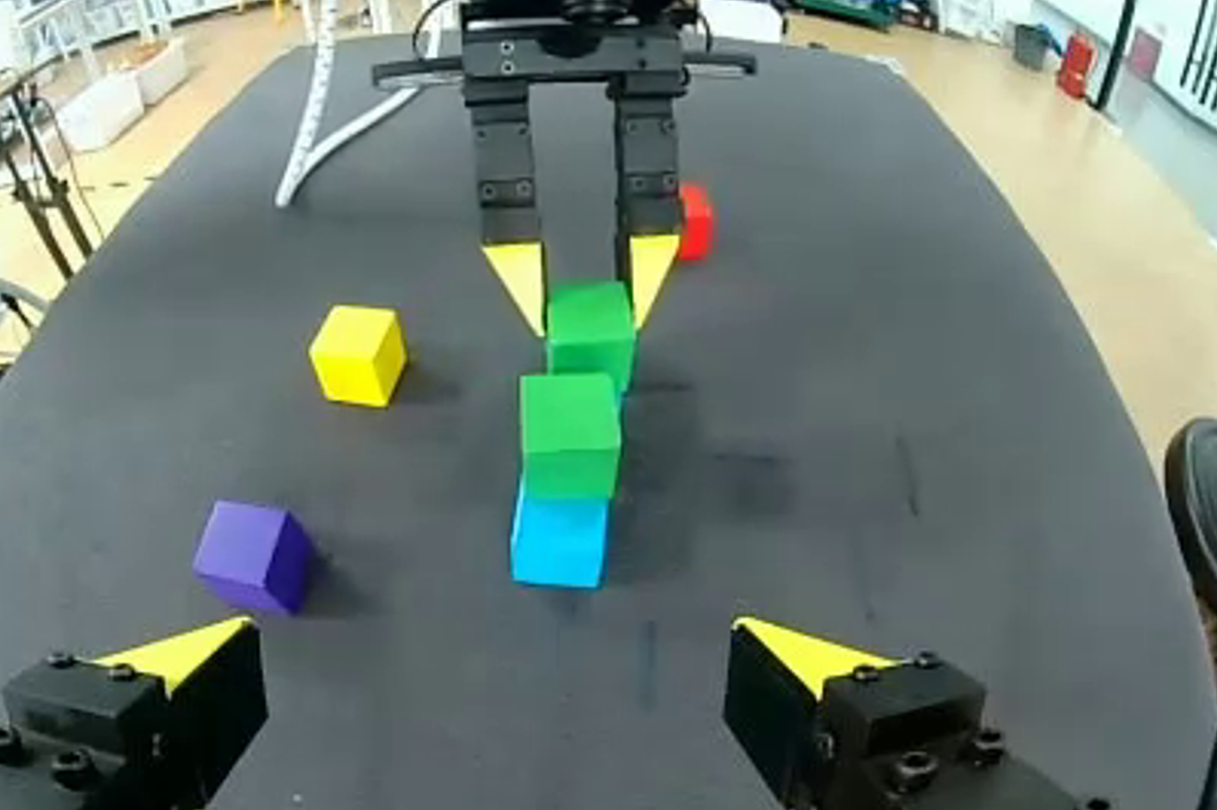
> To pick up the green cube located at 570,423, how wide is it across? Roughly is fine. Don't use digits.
Three centimetres.
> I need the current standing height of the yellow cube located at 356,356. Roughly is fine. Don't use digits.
Three centimetres.
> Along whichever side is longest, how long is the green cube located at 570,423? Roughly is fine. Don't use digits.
Four centimetres.
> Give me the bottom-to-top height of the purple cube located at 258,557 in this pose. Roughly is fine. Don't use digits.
Three centimetres.
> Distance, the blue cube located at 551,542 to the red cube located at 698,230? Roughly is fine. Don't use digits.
Twenty centimetres.
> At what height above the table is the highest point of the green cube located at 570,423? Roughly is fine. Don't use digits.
Six centimetres.
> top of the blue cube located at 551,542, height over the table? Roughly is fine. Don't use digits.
Three centimetres.
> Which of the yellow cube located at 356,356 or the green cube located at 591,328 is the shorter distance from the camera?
The green cube.
